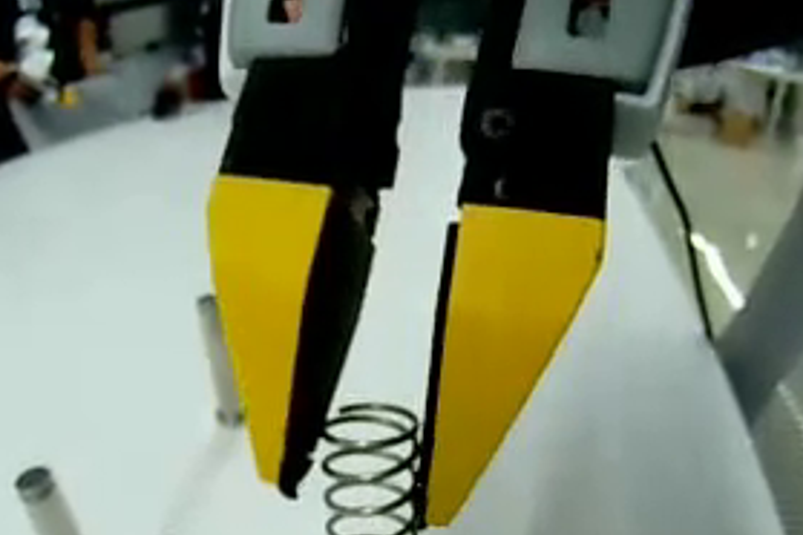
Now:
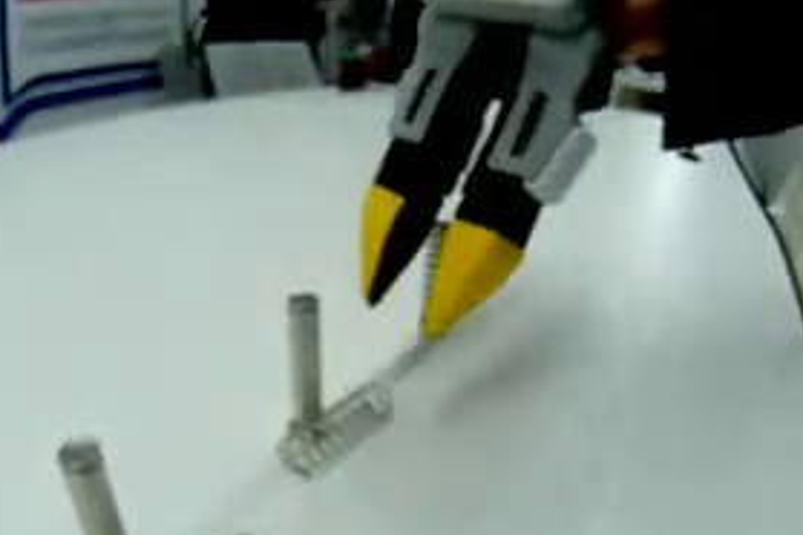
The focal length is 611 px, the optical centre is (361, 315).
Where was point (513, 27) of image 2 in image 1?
moved
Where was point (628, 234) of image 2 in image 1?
hidden
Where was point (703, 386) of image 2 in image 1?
[590, 430]
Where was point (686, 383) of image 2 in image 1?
[568, 432]
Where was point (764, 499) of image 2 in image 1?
out of view
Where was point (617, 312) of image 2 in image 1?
hidden
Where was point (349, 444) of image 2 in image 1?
out of view
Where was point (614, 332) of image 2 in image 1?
hidden
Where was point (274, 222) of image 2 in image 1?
[68, 305]
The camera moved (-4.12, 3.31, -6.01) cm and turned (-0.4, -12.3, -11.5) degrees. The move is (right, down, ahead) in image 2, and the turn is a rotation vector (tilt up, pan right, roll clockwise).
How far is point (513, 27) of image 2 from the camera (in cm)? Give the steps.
Match in image 1: it moved, so can't triangulate
Depth ~ 21.4 cm
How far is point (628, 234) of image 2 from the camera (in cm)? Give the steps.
Match in image 1: hidden, so can't triangulate
Depth ~ 49.2 cm
